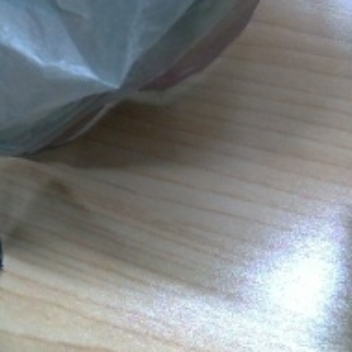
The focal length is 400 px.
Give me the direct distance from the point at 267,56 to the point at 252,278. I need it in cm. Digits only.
6.8
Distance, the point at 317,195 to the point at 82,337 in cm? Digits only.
7.1
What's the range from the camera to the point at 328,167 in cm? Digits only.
11.4
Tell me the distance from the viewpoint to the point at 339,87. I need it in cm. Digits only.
12.3
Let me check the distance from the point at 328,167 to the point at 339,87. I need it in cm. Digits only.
2.7
